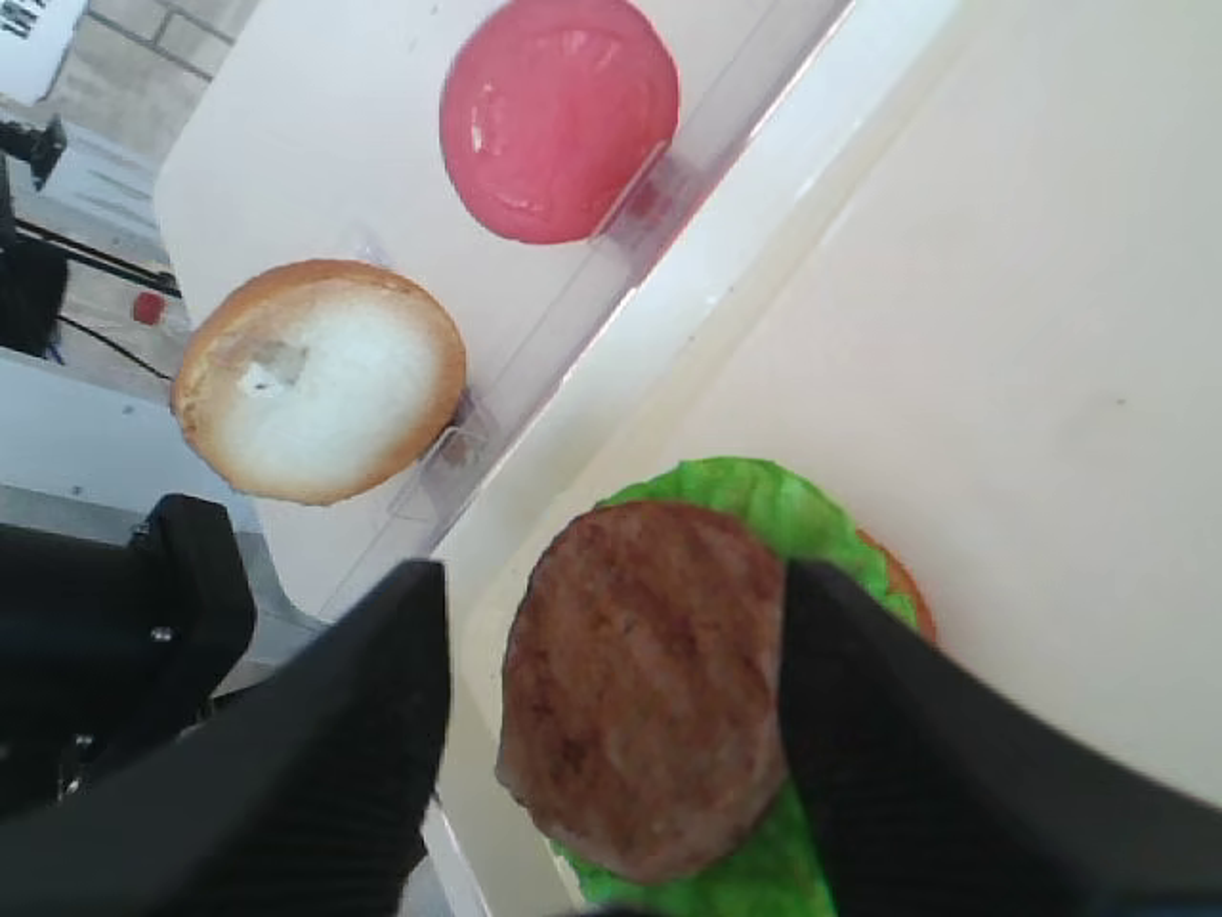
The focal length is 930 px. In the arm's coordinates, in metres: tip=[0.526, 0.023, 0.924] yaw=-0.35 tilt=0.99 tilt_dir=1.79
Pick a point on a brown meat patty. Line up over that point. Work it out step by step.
Brown meat patty: at (642, 759)
Going straight down, the gripper lands at: (961, 710)
Error right in the picture ≈ -0.062 m
Error up in the picture ≈ -0.011 m
Picture right, in the arm's axes = (cos(yaw), sin(yaw)) = (cos(-0.35), sin(-0.35)) = (0.939, -0.343)
Picture up, in the arm's axes = (-sin(yaw), cos(yaw)) = (0.343, 0.939)
Move = error right · picture right + error up · picture up = -0.062 · (0.939, -0.343) + (-0.011) · (0.343, 0.939) = (-0.062, 0.011) m
Target = tip + move = (0.526, 0.023) + (-0.062, 0.011) = (0.464, 0.034) m
Distance to move = √((-0.062)² + 0.011²) = 0.063 m
Lined up before moving (within 0.02 m)? 0.063 ≥ 0.02, so no
